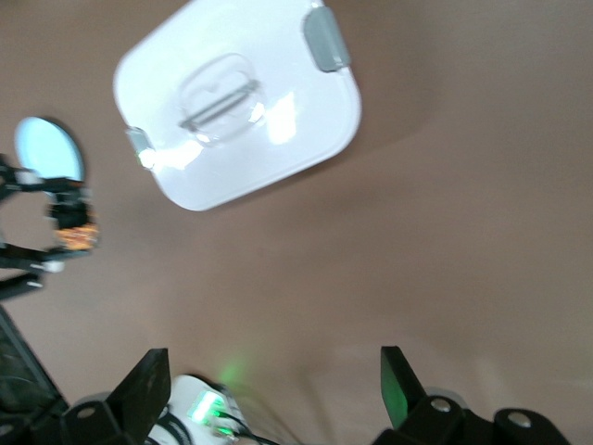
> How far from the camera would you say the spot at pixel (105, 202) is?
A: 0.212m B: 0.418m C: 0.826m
C
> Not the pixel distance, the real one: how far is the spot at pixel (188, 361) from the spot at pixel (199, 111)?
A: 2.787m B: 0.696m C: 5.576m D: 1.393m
B
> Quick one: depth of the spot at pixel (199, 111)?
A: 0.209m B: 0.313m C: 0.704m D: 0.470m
D
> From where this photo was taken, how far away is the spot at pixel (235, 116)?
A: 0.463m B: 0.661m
A
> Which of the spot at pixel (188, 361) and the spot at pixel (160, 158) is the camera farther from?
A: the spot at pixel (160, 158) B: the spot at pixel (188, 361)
B
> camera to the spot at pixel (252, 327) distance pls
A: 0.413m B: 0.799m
B
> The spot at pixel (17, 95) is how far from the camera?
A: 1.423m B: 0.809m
B
